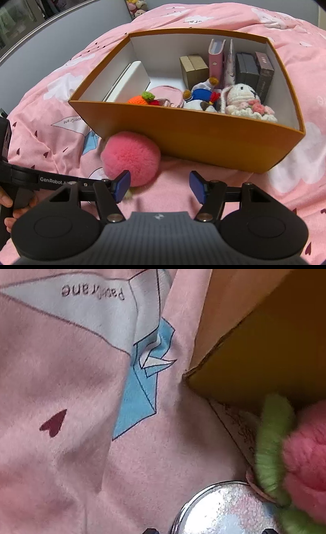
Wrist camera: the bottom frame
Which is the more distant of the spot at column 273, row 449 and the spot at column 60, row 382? the spot at column 273, row 449
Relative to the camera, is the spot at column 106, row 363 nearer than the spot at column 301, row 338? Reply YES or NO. NO
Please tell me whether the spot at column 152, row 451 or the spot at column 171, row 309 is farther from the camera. the spot at column 171, row 309
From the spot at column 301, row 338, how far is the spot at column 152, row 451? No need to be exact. about 9cm
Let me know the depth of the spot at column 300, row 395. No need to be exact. about 16cm
